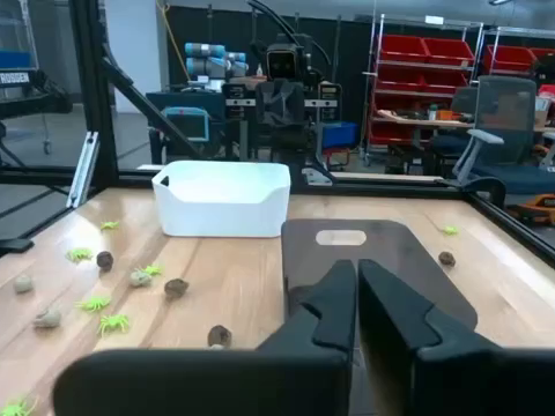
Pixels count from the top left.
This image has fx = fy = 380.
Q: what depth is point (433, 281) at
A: 31.3 cm
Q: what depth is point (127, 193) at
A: 57.5 cm
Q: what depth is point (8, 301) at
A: 34.7 cm
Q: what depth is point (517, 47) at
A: 309.8 cm
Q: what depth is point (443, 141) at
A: 246.2 cm
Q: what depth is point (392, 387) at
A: 6.9 cm
